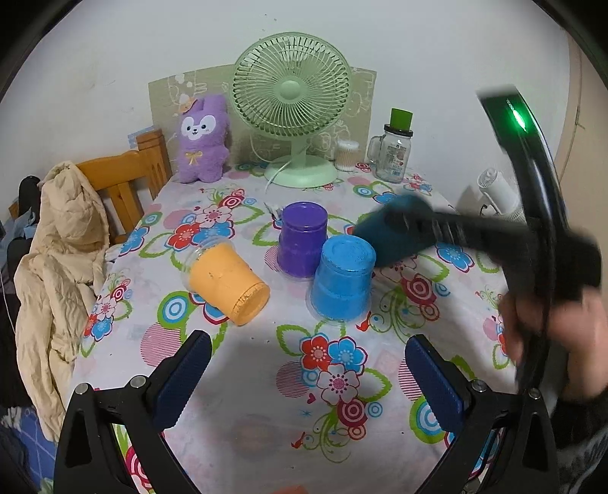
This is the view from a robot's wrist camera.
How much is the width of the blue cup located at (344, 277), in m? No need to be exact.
About 0.06 m
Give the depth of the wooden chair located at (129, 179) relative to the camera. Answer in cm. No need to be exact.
About 49 cm
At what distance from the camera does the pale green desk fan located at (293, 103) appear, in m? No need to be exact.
About 0.32 m
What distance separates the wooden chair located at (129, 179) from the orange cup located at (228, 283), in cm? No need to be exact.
About 57 cm
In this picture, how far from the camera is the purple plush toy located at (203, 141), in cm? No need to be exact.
About 44 cm
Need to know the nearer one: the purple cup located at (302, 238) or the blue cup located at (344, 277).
The blue cup
